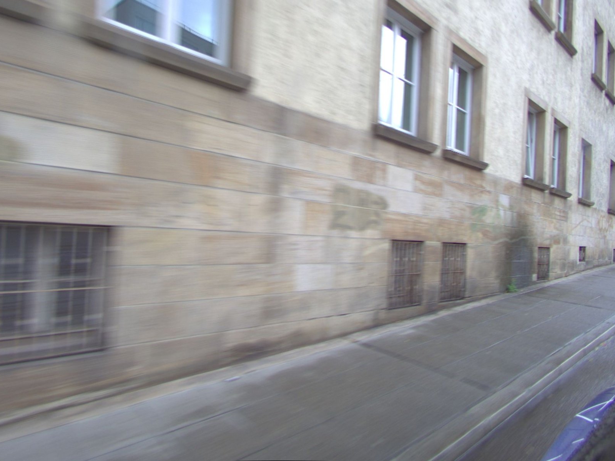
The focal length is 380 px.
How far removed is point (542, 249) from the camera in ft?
31.7

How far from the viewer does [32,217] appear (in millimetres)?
2528

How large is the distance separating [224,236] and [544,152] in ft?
29.4

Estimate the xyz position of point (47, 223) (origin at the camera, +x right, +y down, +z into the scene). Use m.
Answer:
(-1.94, -0.05, 2.73)

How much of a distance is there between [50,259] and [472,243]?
21.2ft

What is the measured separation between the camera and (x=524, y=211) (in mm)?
8637

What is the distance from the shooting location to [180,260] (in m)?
3.28

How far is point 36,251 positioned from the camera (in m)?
2.76

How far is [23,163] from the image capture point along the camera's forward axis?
2472mm

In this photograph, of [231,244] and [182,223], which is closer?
[182,223]

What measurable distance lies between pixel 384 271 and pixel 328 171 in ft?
5.39

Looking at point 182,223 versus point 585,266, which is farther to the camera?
point 585,266

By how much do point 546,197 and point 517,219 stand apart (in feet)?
5.92

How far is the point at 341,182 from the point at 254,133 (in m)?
1.33

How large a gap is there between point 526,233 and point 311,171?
21.5 feet

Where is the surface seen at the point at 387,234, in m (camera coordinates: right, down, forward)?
(1.08, 0.06, 5.29)

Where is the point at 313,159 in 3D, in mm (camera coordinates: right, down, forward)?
(62, -775, 4310)

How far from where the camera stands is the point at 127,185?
295cm

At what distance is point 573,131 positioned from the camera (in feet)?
36.0

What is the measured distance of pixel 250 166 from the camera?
12.3ft

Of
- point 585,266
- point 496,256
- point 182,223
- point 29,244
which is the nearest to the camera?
point 29,244

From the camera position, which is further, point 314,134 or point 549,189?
point 549,189

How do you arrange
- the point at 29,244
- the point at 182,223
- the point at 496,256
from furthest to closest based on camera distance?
the point at 496,256 > the point at 182,223 > the point at 29,244
